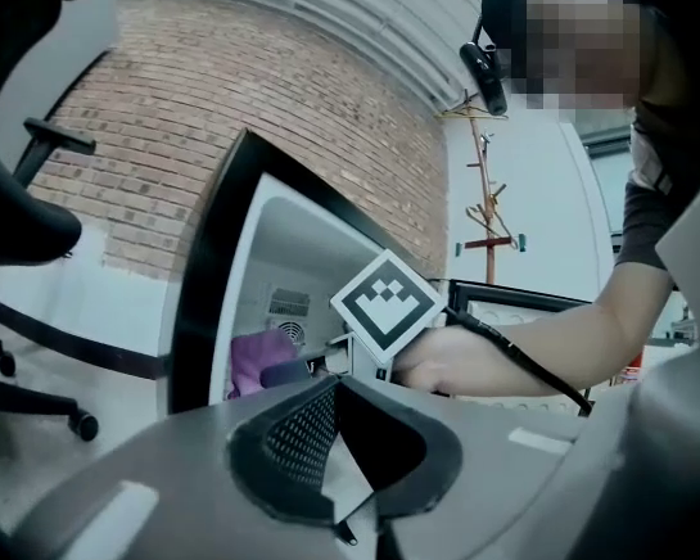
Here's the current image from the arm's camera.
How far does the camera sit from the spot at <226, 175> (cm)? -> The spot at <226, 175> sits about 8.1 cm away.
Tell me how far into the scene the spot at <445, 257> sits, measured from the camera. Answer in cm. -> The depth is 146.9 cm.
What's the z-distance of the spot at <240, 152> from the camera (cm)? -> Roughly 8.4 cm from the viewpoint.
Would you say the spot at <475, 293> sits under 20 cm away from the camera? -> no
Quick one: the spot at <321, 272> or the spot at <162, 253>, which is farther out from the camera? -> It's the spot at <162, 253>.
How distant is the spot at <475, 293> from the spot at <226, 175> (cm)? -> It comes to 40.5 cm.
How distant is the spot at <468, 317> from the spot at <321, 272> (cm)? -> The distance is about 28.1 cm.
